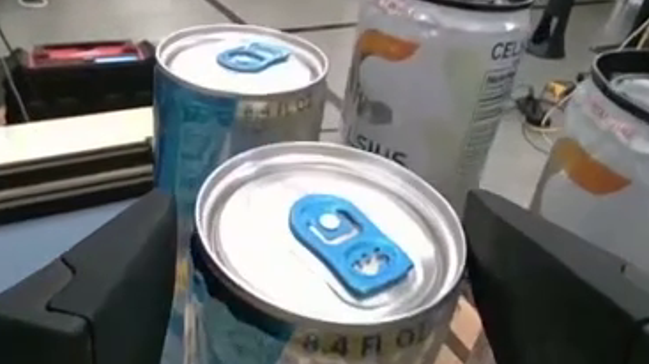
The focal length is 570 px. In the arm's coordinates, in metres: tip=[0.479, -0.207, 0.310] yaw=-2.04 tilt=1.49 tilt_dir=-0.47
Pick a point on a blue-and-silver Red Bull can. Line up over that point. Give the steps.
Blue-and-silver Red Bull can: pixel (328, 239)
Where the gripper would land: (328, 216)
Offset right in the image ≈ -0.001 m
Offset up in the image ≈ -0.007 m
Image right, in the arm's axes = (cos(yaw), sin(yaw)) = (cos(-2.04), sin(-2.04)) = (-0.452, -0.892)
Image up, in the arm's axes = (-sin(yaw), cos(yaw)) = (0.892, -0.452)
Move = offset right * image right + offset up * image up = -0.001 * (-0.452, -0.892) + (-0.007) * (0.892, -0.452) = (-0.006, 0.004) m
Goal = tip + move = (0.479, -0.207) + (-0.006, 0.004) = (0.473, -0.203) m
Length of the move = sqrt((-0.006)^2 + 0.004^2) = 0.007 m
Lined up before the move (within 0.02 m)? 0.007 < 0.02, so yes
